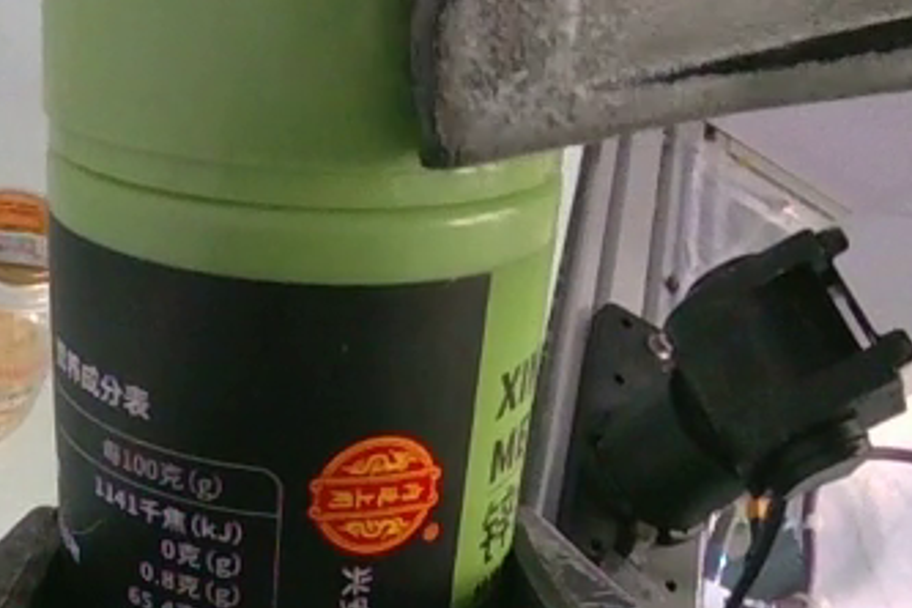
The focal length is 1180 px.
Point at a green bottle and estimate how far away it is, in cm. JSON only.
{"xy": [297, 277], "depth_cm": 9.5}
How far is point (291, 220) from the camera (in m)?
0.093
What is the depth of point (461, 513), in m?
0.109
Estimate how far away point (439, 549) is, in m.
0.110
